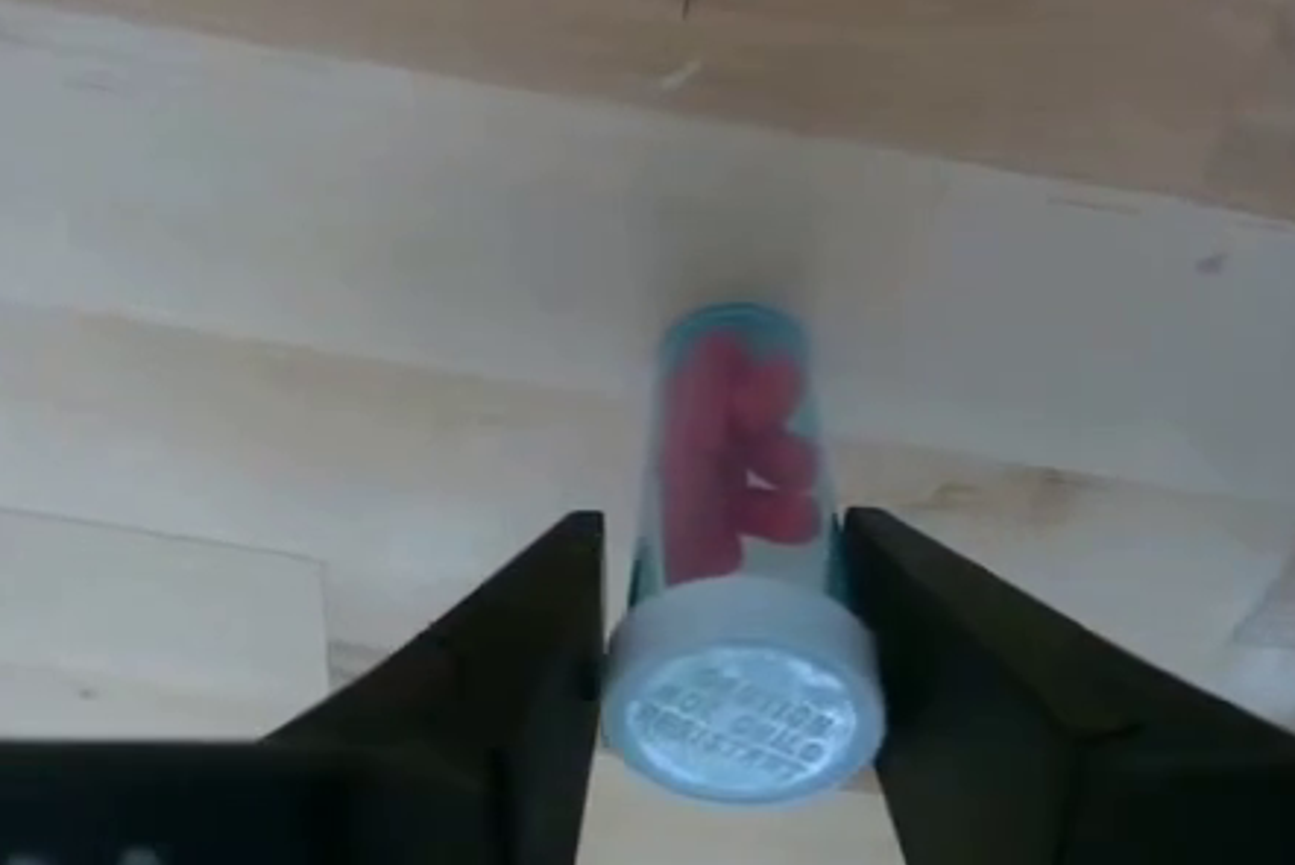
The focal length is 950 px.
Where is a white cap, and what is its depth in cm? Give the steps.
Pixel: (745, 702)
Endpoints: (605, 689), (880, 689)
Span in the image = 880 - 605 = 275 px
True span ~ 2.4 cm
Distance from the camera = focal length * true span / span in the image = 950 * 2.4 / 275 = 8.3 cm
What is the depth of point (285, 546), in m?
0.159
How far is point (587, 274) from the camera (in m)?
0.126
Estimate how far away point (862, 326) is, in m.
0.128
